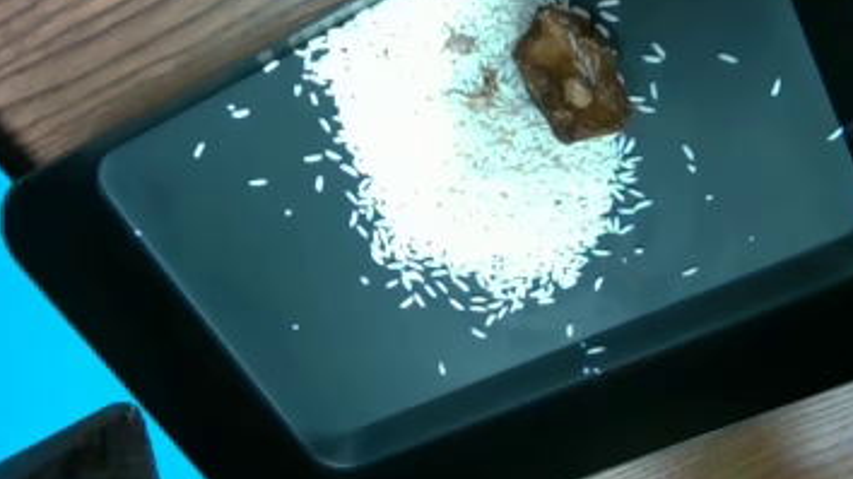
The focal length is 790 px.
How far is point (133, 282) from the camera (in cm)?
28.9
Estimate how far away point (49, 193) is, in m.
0.261
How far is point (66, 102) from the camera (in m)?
0.277
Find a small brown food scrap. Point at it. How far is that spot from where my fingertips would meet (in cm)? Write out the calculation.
Where the fingertips would meet: at (522, 450), depth ≈ 9.5 cm
Small brown food scrap: at (565, 56), depth ≈ 24.0 cm
Forward = object depth - fingertip depth = 24.0 - 9.5 = 14.5 cm
Right of the fingertips ≈ 1.3 cm
Down from the fingertips ≈ -6.8 cm
Straight-line distance = √(forward² + right² + down²) = √(14.5² + 1.3² + (-6.8)²) = 16.1 cm
